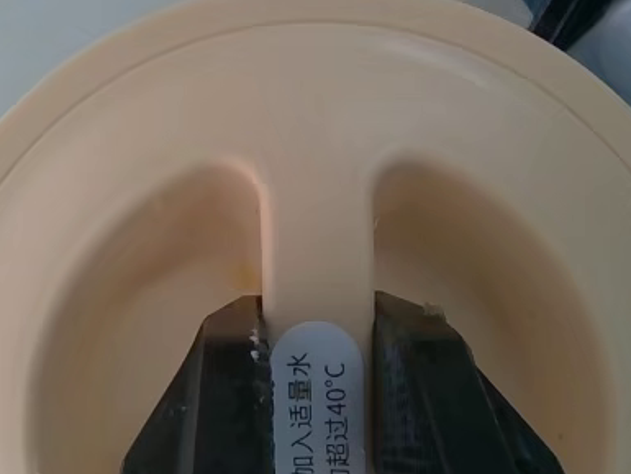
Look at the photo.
Question: the depth at pixel (x=81, y=373)? Roughly is fine.
Answer: 4 in.

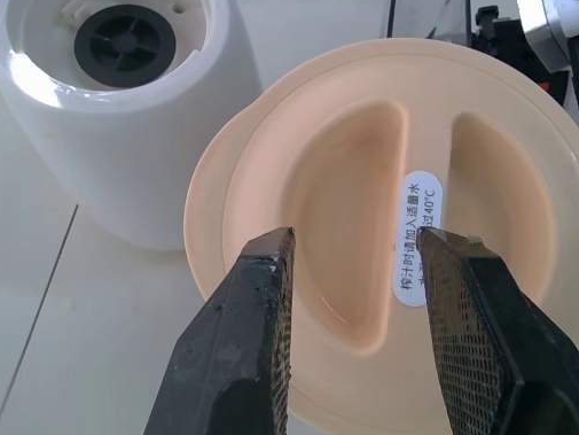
Question: the depth at pixel (x=67, y=75)? Roughly is fine.
Answer: 8 in.

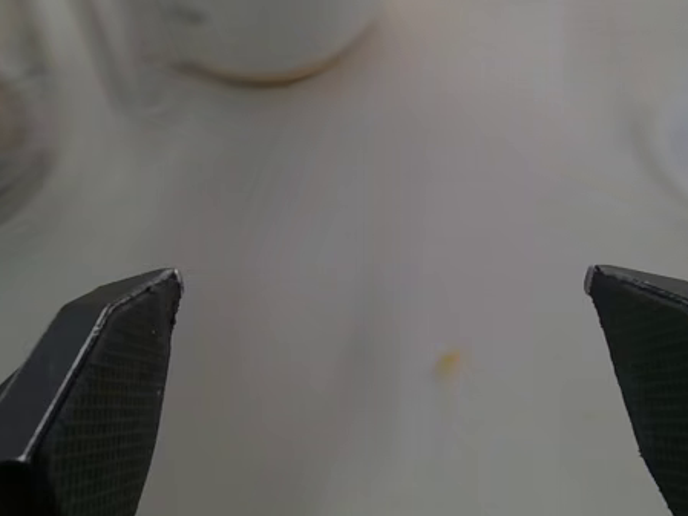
Question: the depth at pixel (x=157, y=348)? Roughly is fine.
Answer: 3 in.

